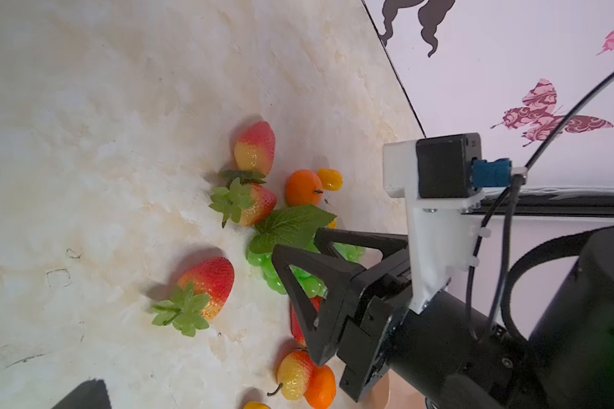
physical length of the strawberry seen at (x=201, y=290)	62 mm
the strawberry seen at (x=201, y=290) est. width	37 mm
